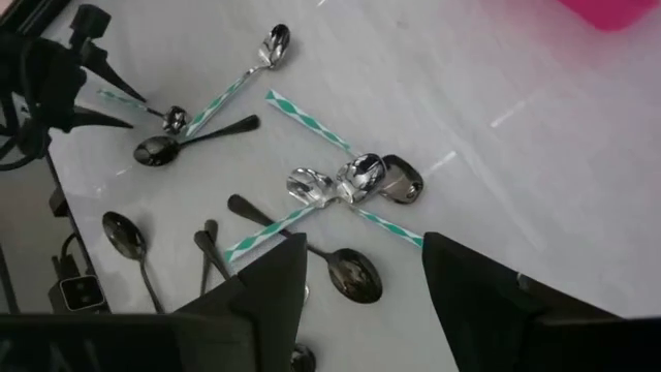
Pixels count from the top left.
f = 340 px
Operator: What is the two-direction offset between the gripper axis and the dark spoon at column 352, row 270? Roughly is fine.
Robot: Right 1 cm and down 12 cm
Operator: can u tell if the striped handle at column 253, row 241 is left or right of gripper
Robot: Left
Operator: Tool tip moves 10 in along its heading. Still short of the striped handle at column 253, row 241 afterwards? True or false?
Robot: False
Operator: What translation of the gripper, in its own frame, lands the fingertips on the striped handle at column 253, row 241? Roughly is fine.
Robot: Left 9 cm, down 12 cm and forward 22 cm
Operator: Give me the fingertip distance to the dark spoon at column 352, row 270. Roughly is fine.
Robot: 21 cm
